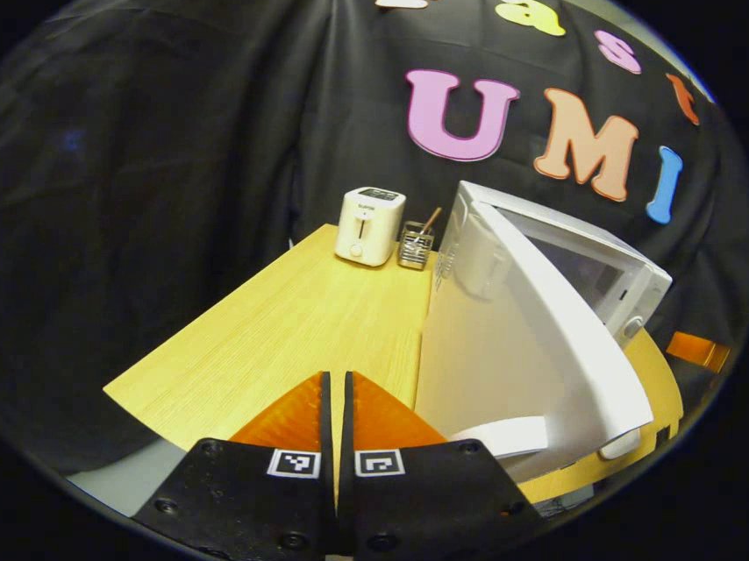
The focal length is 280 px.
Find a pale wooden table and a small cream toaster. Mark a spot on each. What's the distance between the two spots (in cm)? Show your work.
Pale wooden table: pixel (296, 330), depth: about 39.6 cm
Small cream toaster: pixel (372, 226), depth: about 59.4 cm
Difference across the image: about 23.6 cm
Depth difference = 59.4 - 39.6 = 19.8 cm
Distance = sqrt(difference across the image^2 + depth difference^2) = sqrt(23.6^2 + 19.8^2) = 30.8 cm
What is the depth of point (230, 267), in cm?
75.6
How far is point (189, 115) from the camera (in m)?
0.431
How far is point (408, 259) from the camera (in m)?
0.671
